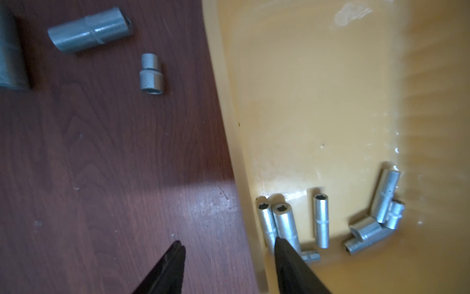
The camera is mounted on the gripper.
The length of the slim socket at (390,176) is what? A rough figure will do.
4 centimeters.
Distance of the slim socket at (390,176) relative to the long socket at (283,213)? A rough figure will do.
10 centimeters.
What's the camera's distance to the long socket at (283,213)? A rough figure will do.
14 centimeters.
